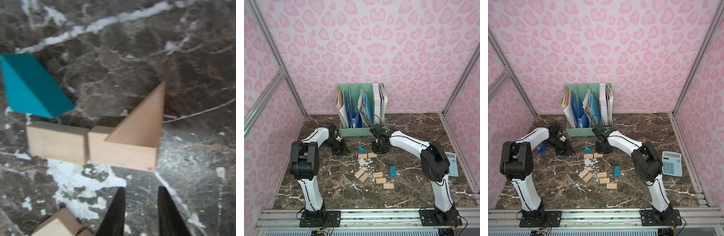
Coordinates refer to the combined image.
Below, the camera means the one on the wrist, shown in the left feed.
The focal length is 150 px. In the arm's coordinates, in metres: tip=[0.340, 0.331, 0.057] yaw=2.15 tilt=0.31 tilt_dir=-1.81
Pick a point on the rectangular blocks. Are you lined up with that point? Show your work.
Rectangular blocks: pixel (57, 144)
Where the gripper would land: (150, 165)
Gap right in the image ≈ -0.088 m
Gap up in the image ≈ 0.008 m
Image right, in the arm's axes = (cos(yaw), sin(yaw)) = (cos(2.15), sin(2.15)) = (-0.547, 0.837)
Image up, in the arm's axes = (-sin(yaw), cos(yaw)) = (-0.837, -0.547)
Move = gap right × image right + gap up × image up = -0.088 × (-0.547, 0.837) + 0.008 × (-0.837, -0.547) = (0.041, -0.078) m
New position = tip + move = (0.340, 0.331) + (0.041, -0.078) = (0.381, 0.253) m
Length of the move = √(0.041² + (-0.078)²) = 0.088 m
Lined up (within 0.02 m)? 0.088 ≥ 0.02, so no
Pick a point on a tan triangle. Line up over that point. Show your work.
Tan triangle: pixel (140, 119)
Where the gripper would land: (150, 165)
Gap right in the image ≈ -0.005 m
Gap up in the image ≈ 0.042 m
Image right, in the arm's axes = (cos(yaw), sin(yaw)) = (cos(2.15), sin(2.15)) = (-0.547, 0.837)
Image up, in the arm's axes = (-sin(yaw), cos(yaw)) = (-0.837, -0.547)
Move = gap right × image right + gap up × image up = -0.005 × (-0.547, 0.837) + 0.042 × (-0.837, -0.547) = (-0.032, -0.027) m
New position = tip + move = (0.340, 0.331) + (-0.032, -0.027) = (0.308, 0.304) m
Length of the move = √((-0.032)² + (-0.027)²) = 0.042 m
Lined up already (within 0.02 m)? 0.042 ≥ 0.02, so no
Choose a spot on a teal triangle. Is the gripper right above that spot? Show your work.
Teal triangle: pixel (31, 86)
Where the gripper would land: (150, 165)
Gap right in the image ≈ -0.089 m
Gap up in the image ≈ 0.061 m
Image right, in the arm's axes = (cos(yaw), sin(yaw)) = (cos(2.15), sin(2.15)) = (-0.547, 0.837)
Image up, in the arm's axes = (-sin(yaw), cos(yaw)) = (-0.837, -0.547)
Move = gap right × image right + gap up × image up = -0.089 × (-0.547, 0.837) + 0.061 × (-0.837, -0.547) = (-0.002, -0.108) m
New position = tip + move = (0.340, 0.331) + (-0.002, -0.108) = (0.338, 0.223) m
Length of the move = √((-0.002)² + (-0.108)²) = 0.108 m
Lined up (within 0.02 m)? 0.108 ≥ 0.02, so no
